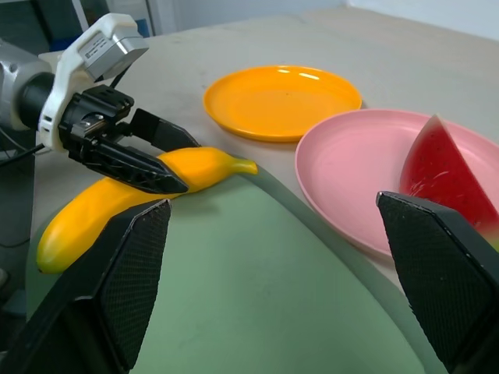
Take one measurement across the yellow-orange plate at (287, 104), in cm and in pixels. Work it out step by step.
Real size ≈ 19.2 cm
Endpoints: (204, 104), (362, 104)
Size in the image = 362 - 204 = 158 px
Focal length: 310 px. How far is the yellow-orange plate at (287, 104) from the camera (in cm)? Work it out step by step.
Distance = focal length × real size / size in the image = 310 × 19.2 / 158 = 37.7 cm
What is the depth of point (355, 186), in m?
0.27
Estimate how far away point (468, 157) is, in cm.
29.3
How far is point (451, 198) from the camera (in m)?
0.22
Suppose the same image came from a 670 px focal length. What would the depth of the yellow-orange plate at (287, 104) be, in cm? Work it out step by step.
Distance = focal length × real size / size in the image = 670 × 19.2 / 158 = 81.4 cm
